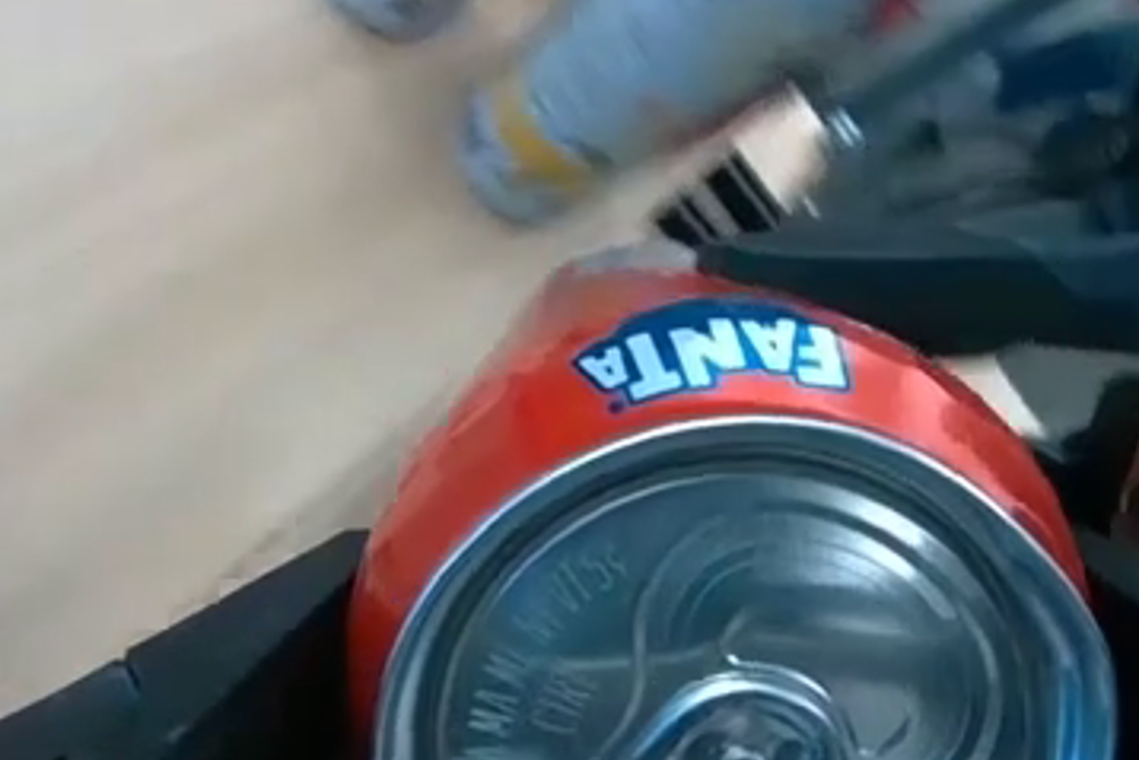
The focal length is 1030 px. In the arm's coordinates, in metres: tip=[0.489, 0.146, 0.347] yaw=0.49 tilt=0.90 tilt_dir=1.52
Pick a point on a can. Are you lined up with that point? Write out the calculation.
Can: at (733, 675)
Going straight down, the gripper lands at: (703, 576)
Gap right in the picture: about -0.016 m (as if seen from straight overhead; perspective puts the point's pixel right of the landing spot)
Gap up in the picture: about -0.014 m
Picture right, in the arm's axes = (cos(yaw), sin(yaw)) = (cos(0.49), sin(0.49)) = (0.882, 0.471)
Picture up, in the arm's axes = (-sin(yaw), cos(yaw)) = (-0.471, 0.882)
Move = gap right * picture right + gap up * picture up = -0.016 * (0.882, 0.471) + (-0.014) * (-0.471, 0.882) = (-0.008, -0.020) m
Target = tip + move = (0.489, 0.146) + (-0.008, -0.020) = (0.481, 0.126) m
Distance to move = sqrt((-0.008)^2 + (-0.020)^2) = 0.022 m
Lined up (within 0.02 m)? 0.022 >= 0.02, so no
